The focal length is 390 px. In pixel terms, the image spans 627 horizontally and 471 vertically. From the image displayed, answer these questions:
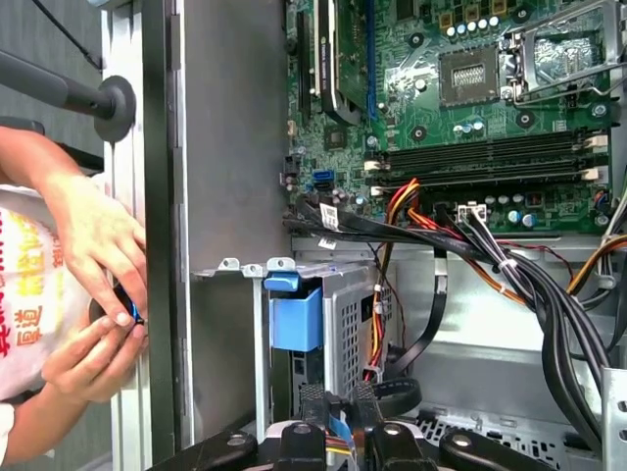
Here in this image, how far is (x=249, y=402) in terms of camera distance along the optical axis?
298 millimetres

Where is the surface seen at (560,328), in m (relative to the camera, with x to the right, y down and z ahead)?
(0.125, 0.044, 0.193)

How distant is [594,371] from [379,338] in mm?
119

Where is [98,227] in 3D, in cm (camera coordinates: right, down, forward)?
(-24.6, -1.4, 44.5)

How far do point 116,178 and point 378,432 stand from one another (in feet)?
1.62

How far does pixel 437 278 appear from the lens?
0.26m

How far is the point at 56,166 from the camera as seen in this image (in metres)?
0.50

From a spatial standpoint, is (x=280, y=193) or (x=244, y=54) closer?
(x=244, y=54)

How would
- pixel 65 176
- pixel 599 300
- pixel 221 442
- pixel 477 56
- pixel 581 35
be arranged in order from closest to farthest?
pixel 221 442
pixel 599 300
pixel 581 35
pixel 477 56
pixel 65 176

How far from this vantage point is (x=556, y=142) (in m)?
0.26

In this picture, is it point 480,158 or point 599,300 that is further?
point 480,158

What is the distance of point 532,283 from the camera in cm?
21.9

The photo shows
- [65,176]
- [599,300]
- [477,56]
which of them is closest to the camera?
[599,300]

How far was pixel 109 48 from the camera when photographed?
50.0cm

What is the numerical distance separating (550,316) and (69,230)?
0.47 meters

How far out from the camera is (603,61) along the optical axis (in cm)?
24.7

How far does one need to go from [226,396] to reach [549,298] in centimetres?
21.4

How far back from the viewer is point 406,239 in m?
0.25

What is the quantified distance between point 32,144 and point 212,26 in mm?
408

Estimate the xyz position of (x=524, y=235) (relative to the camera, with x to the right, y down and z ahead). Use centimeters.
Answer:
(15.1, -0.3, 27.3)

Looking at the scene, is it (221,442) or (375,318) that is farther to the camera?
(375,318)

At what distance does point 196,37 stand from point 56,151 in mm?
390

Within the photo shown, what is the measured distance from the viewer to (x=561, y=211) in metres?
0.27
